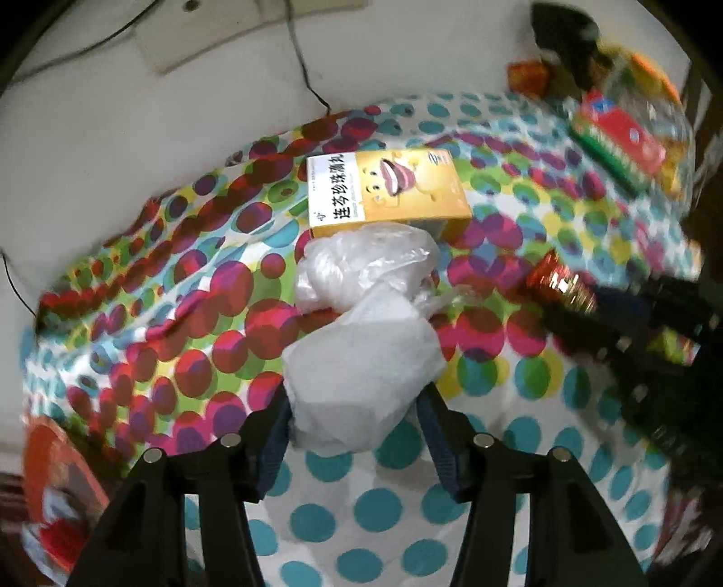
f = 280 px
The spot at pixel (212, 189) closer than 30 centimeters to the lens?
yes

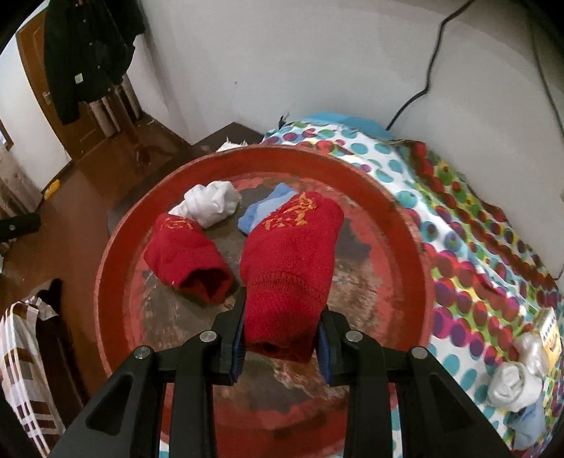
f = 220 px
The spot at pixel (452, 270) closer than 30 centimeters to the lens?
yes

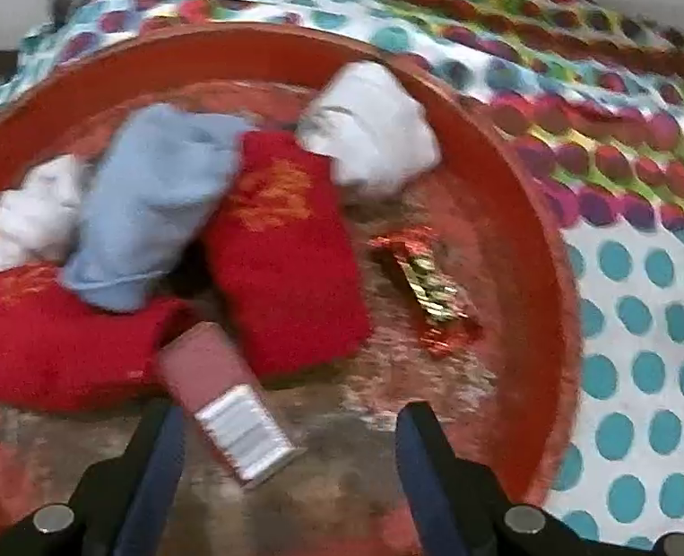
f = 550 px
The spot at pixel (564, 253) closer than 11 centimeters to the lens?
no

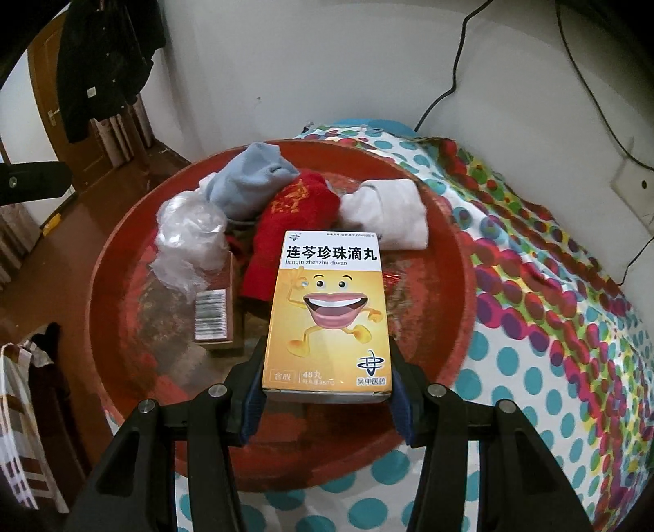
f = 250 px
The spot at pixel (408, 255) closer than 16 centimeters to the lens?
no

